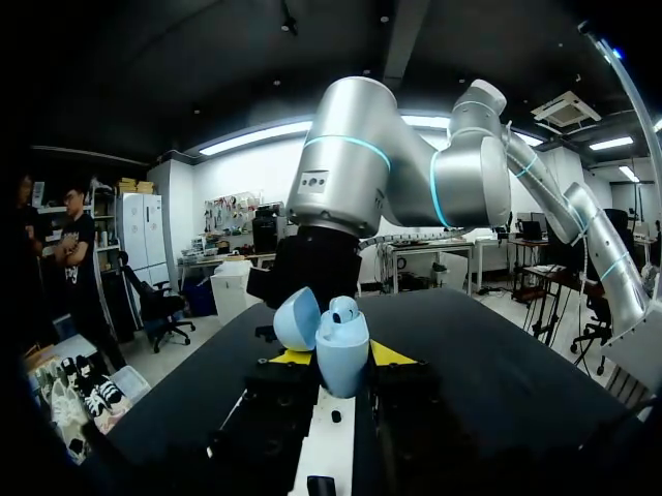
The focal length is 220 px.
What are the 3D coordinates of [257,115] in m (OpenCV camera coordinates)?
(-1.296, -2.115, 2.470)

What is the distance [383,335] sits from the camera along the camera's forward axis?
425 mm

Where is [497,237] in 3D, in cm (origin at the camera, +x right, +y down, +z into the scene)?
(208.6, -32.0, 248.9)

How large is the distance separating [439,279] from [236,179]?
3479mm

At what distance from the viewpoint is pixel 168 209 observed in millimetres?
2546

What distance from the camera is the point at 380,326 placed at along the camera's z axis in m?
0.471

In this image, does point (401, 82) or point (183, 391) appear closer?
point (183, 391)

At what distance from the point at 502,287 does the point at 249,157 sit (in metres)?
4.452

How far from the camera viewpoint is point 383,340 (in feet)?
1.330

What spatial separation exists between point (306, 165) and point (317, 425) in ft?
0.908

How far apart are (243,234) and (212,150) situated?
1.478 m

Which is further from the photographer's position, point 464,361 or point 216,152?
point 216,152

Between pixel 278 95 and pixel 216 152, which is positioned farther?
pixel 216 152

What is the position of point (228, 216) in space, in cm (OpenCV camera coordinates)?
(-192.4, -71.5, 314.4)

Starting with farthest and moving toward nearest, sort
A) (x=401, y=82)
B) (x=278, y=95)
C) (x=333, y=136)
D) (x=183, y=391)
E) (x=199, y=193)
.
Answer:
(x=199, y=193), (x=278, y=95), (x=401, y=82), (x=183, y=391), (x=333, y=136)

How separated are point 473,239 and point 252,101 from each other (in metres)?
3.702

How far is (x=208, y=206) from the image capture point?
317.0cm

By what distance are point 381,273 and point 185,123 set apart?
4.200 m

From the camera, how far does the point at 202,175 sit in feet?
10.258

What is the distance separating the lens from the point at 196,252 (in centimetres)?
277.6

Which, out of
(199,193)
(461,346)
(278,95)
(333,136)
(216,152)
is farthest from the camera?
(199,193)

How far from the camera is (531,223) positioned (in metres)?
1.893

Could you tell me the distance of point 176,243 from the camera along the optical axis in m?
2.722
